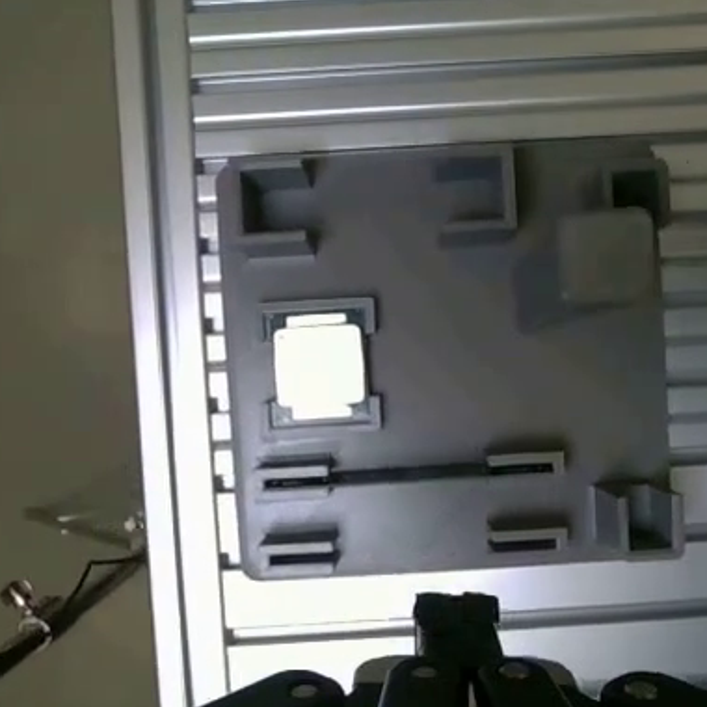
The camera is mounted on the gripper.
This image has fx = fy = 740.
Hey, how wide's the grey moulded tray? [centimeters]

21.2 cm.

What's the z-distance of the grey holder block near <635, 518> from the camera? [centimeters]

34.5 cm.

